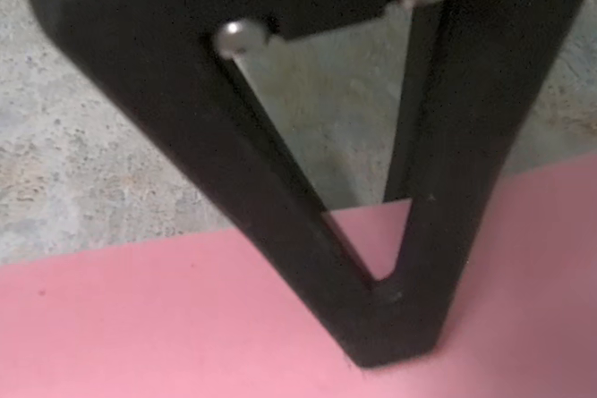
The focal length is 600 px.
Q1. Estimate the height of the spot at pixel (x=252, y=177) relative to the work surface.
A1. approx. 4.8 cm

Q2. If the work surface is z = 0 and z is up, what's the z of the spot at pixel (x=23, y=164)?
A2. approx. 0.0 cm

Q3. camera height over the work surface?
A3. approx. 11.2 cm

